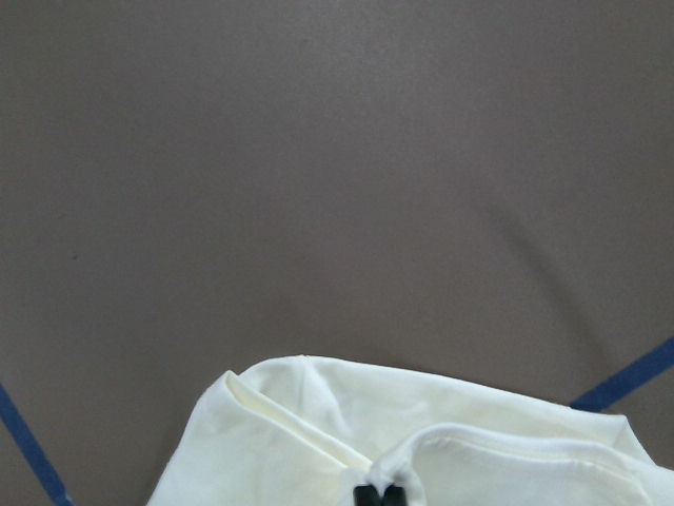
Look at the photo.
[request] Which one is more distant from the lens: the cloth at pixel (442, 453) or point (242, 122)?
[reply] point (242, 122)
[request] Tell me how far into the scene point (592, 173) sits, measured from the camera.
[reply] 20.7 centimeters
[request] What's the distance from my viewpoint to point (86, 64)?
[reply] 24.1 centimeters
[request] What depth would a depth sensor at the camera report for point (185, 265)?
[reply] 23.2 centimeters
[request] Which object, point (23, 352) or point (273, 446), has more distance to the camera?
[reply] point (23, 352)
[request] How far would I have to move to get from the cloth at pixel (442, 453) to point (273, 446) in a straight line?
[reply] 7.0 centimeters
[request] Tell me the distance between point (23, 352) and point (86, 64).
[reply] 14.7 centimeters
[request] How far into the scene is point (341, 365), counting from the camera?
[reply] 21.3 centimeters
